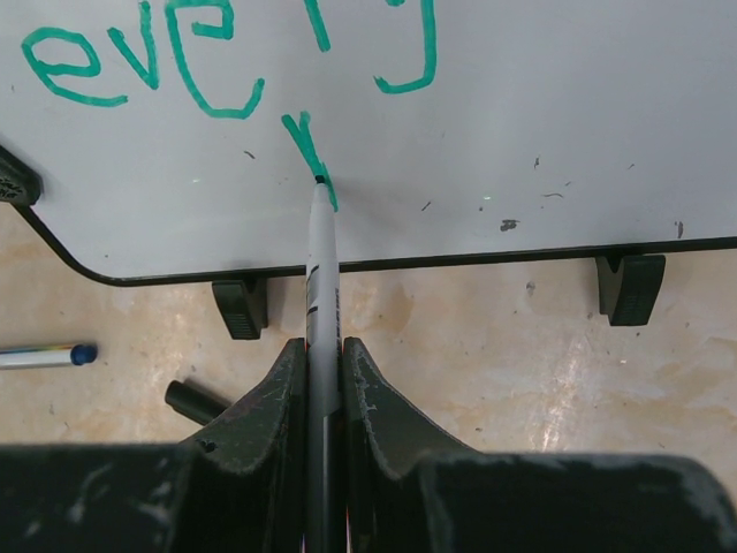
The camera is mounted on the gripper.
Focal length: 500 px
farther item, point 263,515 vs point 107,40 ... Point 107,40
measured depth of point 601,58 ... 135 millimetres
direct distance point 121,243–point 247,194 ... 63 millimetres
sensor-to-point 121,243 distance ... 198 millimetres
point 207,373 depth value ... 233 millimetres
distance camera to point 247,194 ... 177 millimetres
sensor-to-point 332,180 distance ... 171 millimetres
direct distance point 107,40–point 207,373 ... 149 millimetres
